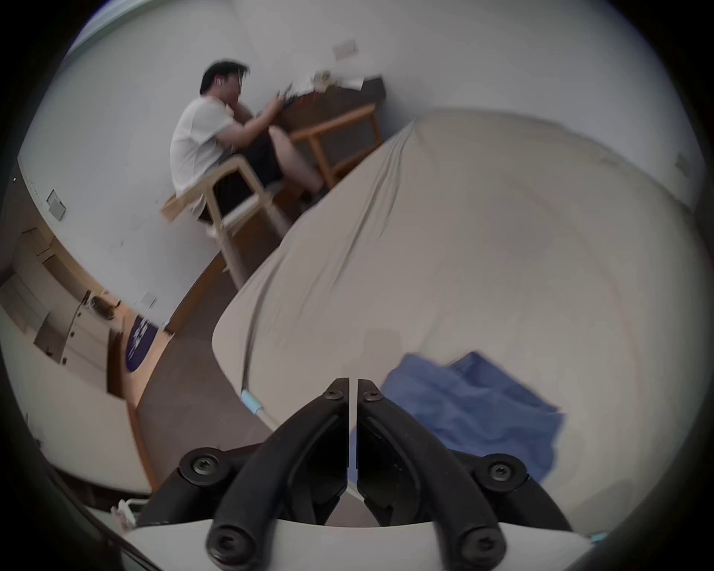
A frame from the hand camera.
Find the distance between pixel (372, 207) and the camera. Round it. about 0.49 m
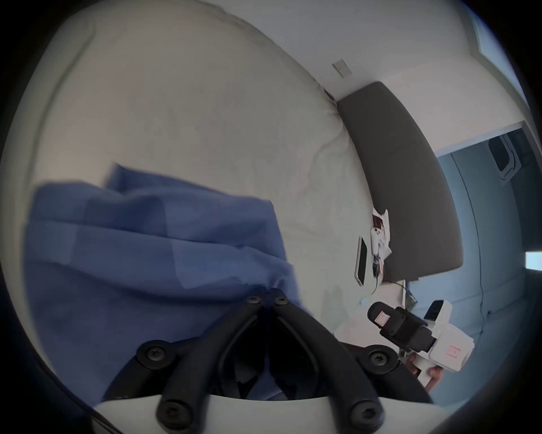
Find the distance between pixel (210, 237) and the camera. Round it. about 0.13 m
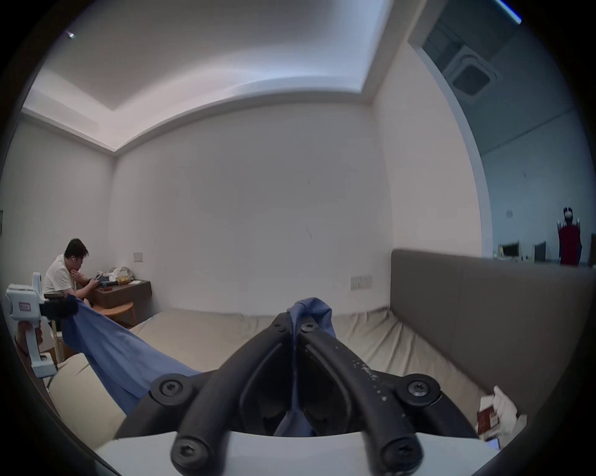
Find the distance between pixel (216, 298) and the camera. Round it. about 1.32 m
